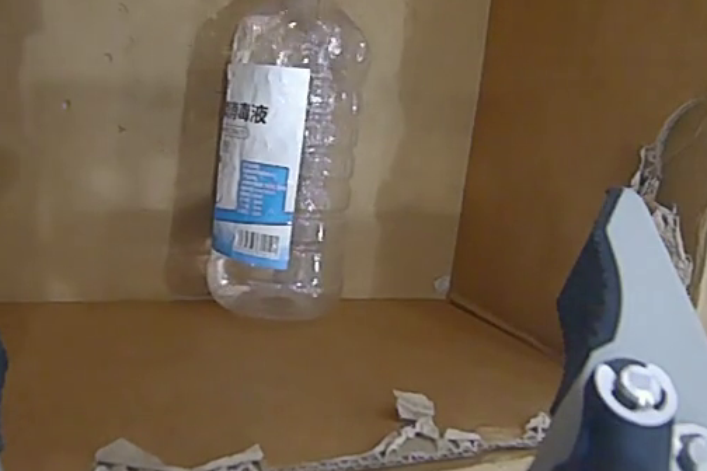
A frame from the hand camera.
the barcoded shipping label at x=265, y=97 length estimate: 3.6 inches.
the barcoded shipping label at x=265, y=97 distance from viewpoint: 11.8 inches.
the barcoded shipping label at x=265, y=97 physical width: 1.5 inches.
